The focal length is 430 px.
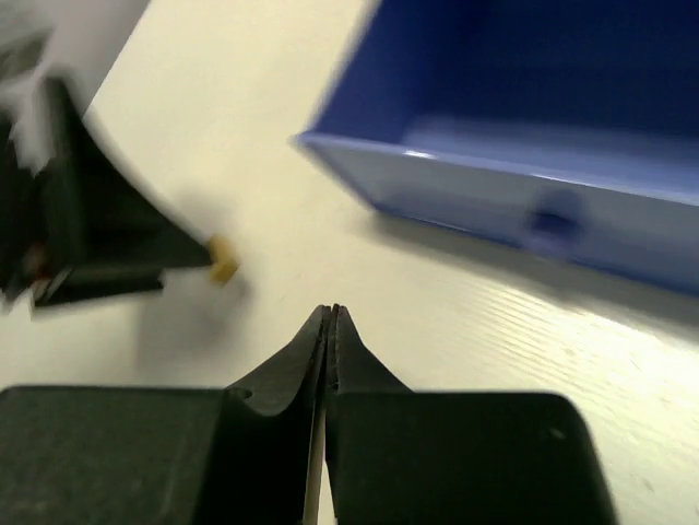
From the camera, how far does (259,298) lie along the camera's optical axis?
284 mm

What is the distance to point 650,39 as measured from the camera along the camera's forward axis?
0.200 m

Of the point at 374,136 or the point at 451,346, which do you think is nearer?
the point at 451,346

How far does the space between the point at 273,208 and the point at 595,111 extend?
0.205m

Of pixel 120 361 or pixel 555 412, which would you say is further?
pixel 120 361

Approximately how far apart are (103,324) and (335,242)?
0.247 meters

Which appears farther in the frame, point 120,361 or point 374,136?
point 120,361

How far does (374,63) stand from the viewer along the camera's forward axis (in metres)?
0.217

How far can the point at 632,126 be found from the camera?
0.628ft

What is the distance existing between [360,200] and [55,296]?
20.2 cm

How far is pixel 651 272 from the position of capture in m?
0.161

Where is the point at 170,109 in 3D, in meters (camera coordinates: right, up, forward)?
(-0.192, 0.170, 0.455)

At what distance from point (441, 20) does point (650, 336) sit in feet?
0.651

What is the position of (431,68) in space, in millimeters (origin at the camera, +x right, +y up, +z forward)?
(49, 119, 253)

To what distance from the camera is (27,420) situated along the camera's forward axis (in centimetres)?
3.2

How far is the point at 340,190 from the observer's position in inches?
10.96

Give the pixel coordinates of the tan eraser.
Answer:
[223,264]

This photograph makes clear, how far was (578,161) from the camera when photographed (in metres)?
0.200
